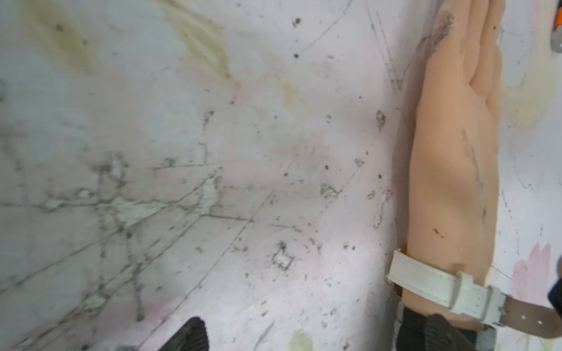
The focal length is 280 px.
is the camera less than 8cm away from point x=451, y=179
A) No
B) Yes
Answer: A
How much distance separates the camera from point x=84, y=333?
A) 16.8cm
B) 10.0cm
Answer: B
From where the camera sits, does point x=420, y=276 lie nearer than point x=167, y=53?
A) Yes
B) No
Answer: B
